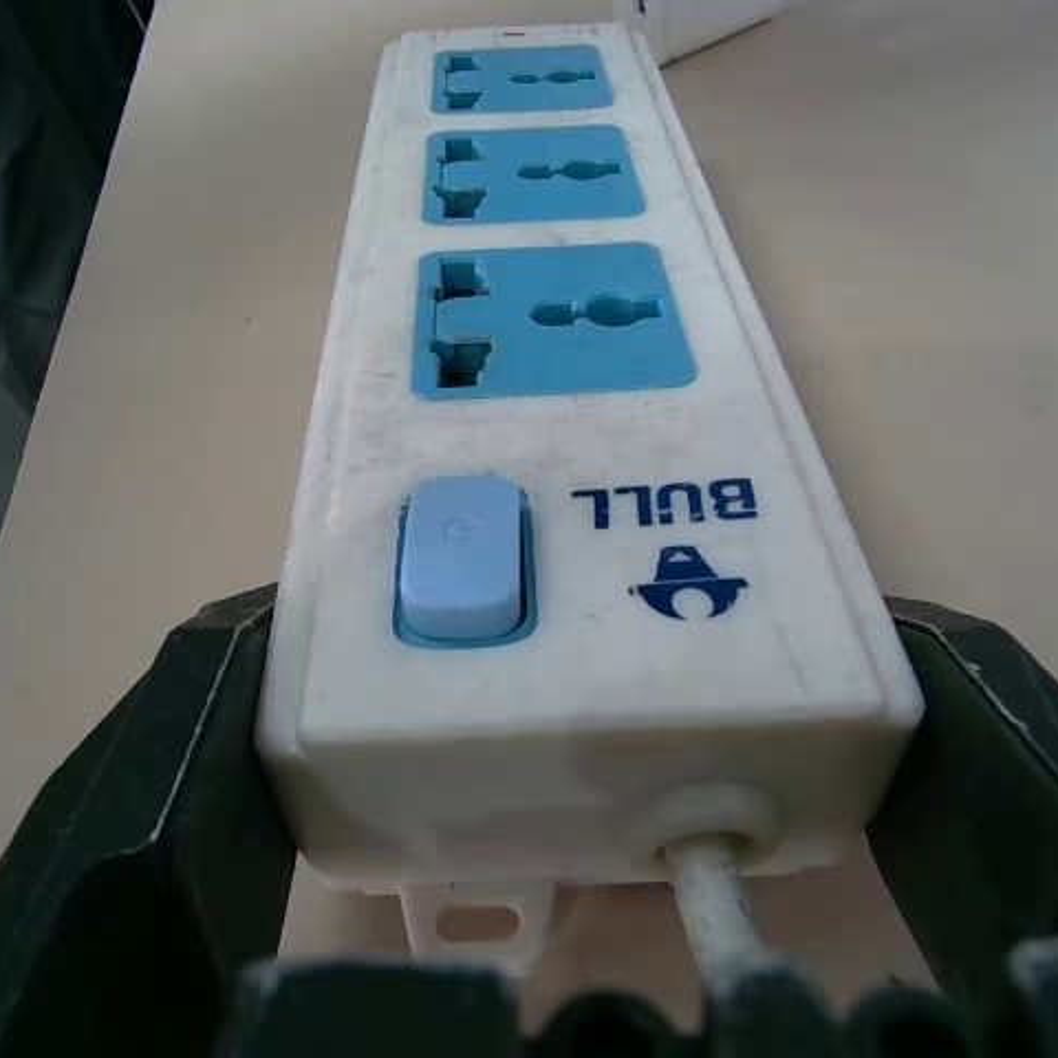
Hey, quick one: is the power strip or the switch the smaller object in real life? The switch.
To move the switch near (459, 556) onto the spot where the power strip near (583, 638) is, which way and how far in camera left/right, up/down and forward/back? Right by 0.4 inches, then down by 0.3 inches, then back by 0.1 inches.
